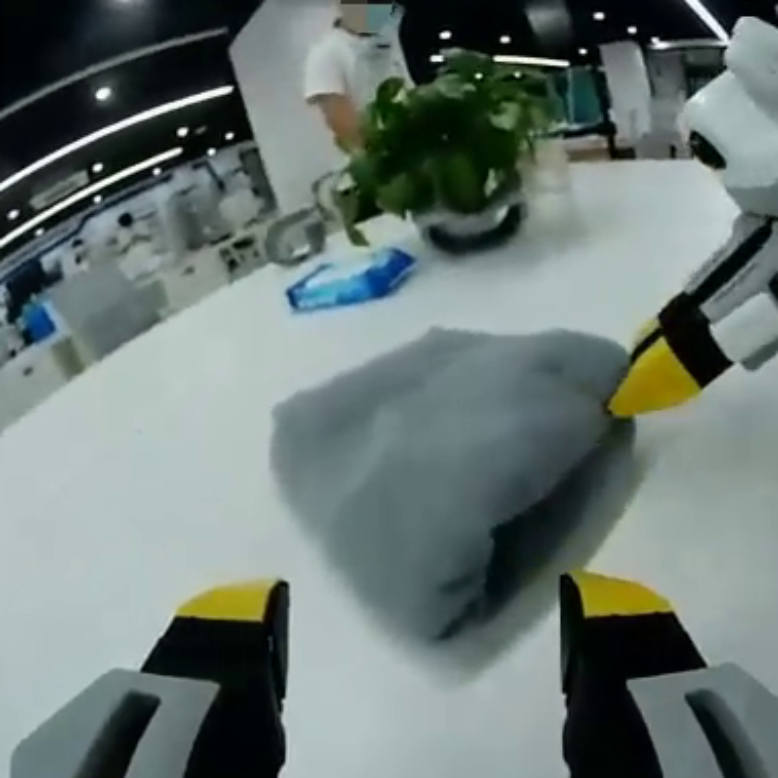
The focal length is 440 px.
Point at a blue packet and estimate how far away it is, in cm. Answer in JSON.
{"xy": [352, 280], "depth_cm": 55.2}
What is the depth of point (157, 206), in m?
4.338
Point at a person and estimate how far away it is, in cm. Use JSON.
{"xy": [352, 64], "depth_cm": 117.1}
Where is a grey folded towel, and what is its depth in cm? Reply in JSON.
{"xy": [448, 460], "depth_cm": 18.6}
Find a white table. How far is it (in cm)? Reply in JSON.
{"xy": [111, 473], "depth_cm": 35.8}
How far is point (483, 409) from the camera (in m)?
0.207
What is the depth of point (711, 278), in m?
0.172
